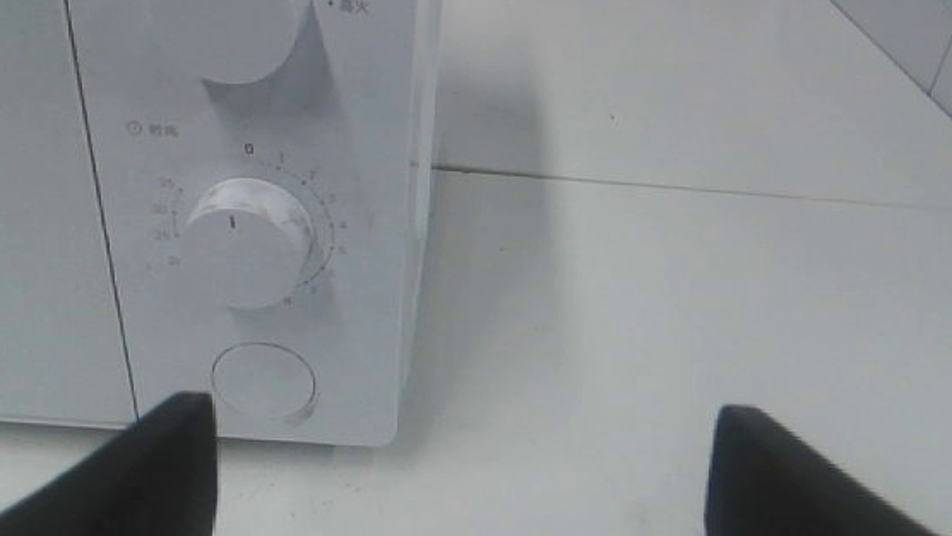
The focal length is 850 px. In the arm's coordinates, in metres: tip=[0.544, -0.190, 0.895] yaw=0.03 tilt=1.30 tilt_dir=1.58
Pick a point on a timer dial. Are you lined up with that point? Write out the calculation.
Timer dial: at (242, 237)
Going straight down, the gripper lands: below the image
Gap right in the image ≈ -0.060 m
Gap up in the image ≈ 0.123 m
Image right, in the arm's axes = (cos(yaw), sin(yaw)) = (cos(0.03), sin(0.03)) = (1.000, 0.030)
Image up, in the arm's axes = (-sin(yaw), cos(yaw)) = (-0.030, 1.000)
Move = gap right × image right + gap up × image up = -0.060 × (1.000, 0.030) + 0.123 × (-0.030, 1.000) = (-0.064, 0.121) m
Target = tip + move = (0.544, -0.190) + (-0.064, 0.121) = (0.480, -0.069) m
Length of the move = √((-0.064)² + 0.121²) = 0.137 m
Lined up (within 0.02 m)? 0.137 ≥ 0.02, so no
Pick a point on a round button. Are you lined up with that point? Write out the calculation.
Round button: at (264, 384)
Going straight down, the gripper lands: below the image
Gap right in the image ≈ -0.059 m
Gap up in the image ≈ 0.133 m
Image right, in the arm's axes = (cos(yaw), sin(yaw)) = (cos(0.03), sin(0.03)) = (1.000, 0.030)
Image up, in the arm's axes = (-sin(yaw), cos(yaw)) = (-0.030, 1.000)
Move = gap right × image right + gap up × image up = -0.059 × (1.000, 0.030) + 0.133 × (-0.030, 1.000) = (-0.063, 0.131) m
Target = tip + move = (0.544, -0.190) + (-0.063, 0.131) = (0.481, -0.059) m
Length of the move = √((-0.063)² + 0.131²) = 0.145 m
Lined up (within 0.02 m)? 0.145 ≥ 0.02, so no
